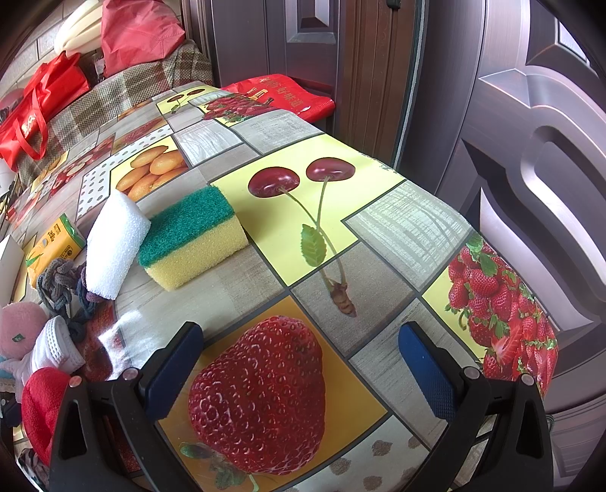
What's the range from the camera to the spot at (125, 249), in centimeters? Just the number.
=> 9.7
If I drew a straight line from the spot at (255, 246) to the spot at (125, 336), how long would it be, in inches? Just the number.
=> 3.9
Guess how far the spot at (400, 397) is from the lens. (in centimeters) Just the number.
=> 8.9
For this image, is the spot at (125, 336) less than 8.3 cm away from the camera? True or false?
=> False.
